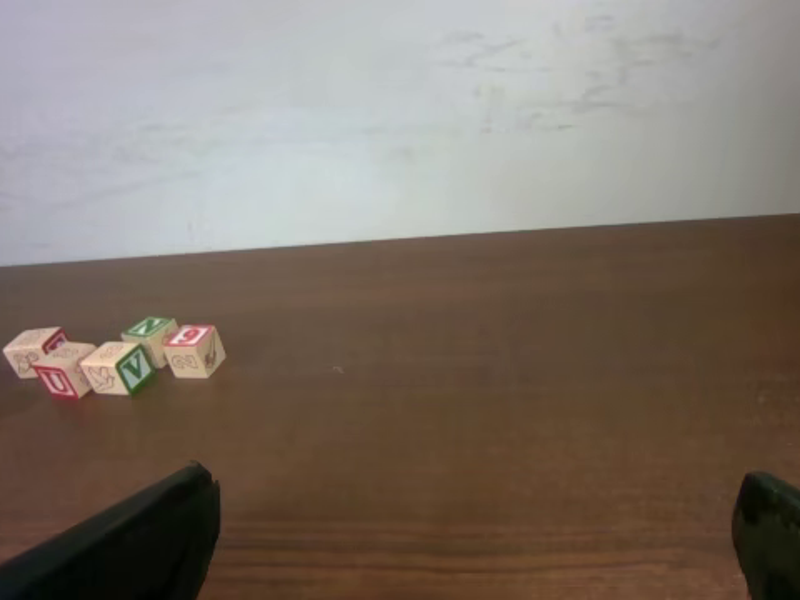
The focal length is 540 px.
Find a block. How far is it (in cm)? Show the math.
Pixel: (195, 350)
Endpoints: (195, 325), (195, 377)
Size in pixels = 377 - 325 = 52 px
Actual size ≈ 4.1 cm
Distance from the camera = focal length * actual size / size in pixels = 540 * 4.1 / 52 = 42.6 cm
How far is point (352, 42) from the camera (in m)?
0.529
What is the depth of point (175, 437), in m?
0.367
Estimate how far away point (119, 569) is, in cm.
6.9
